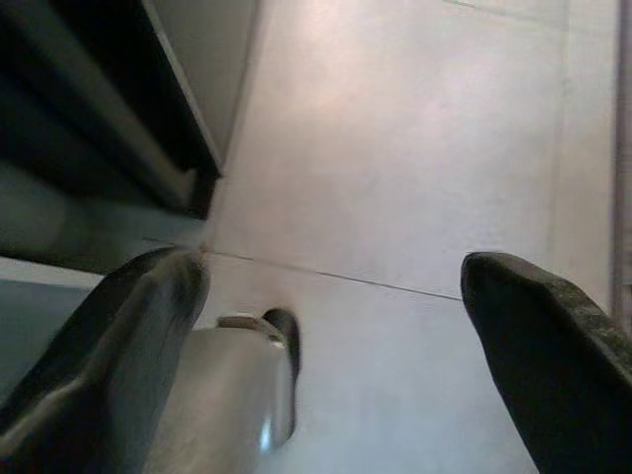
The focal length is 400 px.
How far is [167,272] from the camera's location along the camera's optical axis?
0.080m

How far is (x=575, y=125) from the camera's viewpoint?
26.68 inches

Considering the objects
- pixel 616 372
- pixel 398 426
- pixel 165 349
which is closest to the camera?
pixel 616 372

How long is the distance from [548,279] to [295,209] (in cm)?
56.8

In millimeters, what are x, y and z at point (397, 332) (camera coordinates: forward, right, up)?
(608, 123, -152)

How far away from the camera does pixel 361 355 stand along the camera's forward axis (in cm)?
60.0

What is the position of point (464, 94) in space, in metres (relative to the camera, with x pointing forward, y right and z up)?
(0.681, 0.253, 0.236)

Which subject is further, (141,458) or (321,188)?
(321,188)

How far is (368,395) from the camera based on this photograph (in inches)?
23.28

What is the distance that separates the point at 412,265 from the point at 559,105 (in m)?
0.384

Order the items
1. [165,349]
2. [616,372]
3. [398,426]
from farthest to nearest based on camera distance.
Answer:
[398,426], [165,349], [616,372]

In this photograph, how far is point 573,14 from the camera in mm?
724

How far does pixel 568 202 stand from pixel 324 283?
0.420 metres

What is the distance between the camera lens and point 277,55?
67.5 centimetres

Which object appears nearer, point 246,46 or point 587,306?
point 587,306

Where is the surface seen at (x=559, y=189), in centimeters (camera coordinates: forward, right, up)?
(65.5, 39.9, 7.1)

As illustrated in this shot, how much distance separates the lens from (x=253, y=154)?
644 mm

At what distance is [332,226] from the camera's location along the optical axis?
63.3cm

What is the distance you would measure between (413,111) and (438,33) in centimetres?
15.8

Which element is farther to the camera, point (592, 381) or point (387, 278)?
point (387, 278)

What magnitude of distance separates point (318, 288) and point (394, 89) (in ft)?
1.177

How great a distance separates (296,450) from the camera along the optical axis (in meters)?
0.569

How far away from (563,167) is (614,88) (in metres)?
0.185
